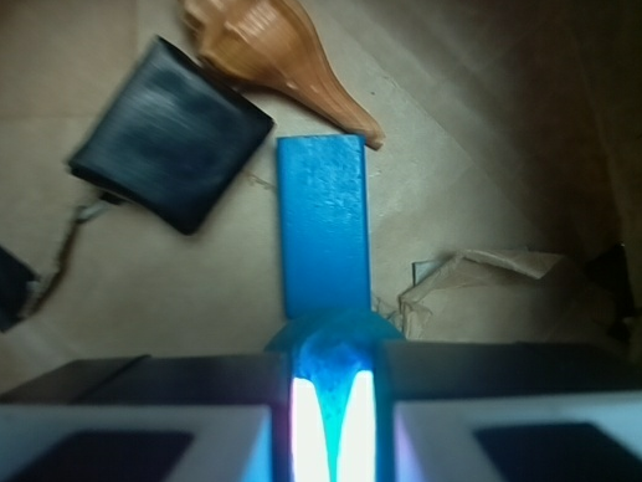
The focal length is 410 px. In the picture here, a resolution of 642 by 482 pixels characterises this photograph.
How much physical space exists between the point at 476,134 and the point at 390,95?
3.6cm

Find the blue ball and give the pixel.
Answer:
[329,359]

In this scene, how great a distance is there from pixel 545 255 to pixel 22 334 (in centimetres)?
18.6

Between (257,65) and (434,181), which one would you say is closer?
(257,65)

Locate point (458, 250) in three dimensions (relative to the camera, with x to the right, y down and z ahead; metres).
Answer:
(0.053, 0.004, 0.157)

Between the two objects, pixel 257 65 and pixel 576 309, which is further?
pixel 576 309

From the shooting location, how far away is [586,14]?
0.112 metres

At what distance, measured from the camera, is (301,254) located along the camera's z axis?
0.453 ft

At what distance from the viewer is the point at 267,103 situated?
146 millimetres

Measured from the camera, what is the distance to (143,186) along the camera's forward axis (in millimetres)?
116

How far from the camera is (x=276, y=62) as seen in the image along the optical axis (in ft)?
0.408

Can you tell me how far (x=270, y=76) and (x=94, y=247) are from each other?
0.085 m

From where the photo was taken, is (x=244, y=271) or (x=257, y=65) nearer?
(x=257, y=65)

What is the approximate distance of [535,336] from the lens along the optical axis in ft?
0.516

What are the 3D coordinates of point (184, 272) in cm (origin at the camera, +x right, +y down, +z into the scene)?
(-4.9, 1.1, 14.6)

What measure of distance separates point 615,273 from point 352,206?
9.9 centimetres

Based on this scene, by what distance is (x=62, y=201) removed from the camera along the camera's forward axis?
13.7 centimetres

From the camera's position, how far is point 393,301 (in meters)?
0.156
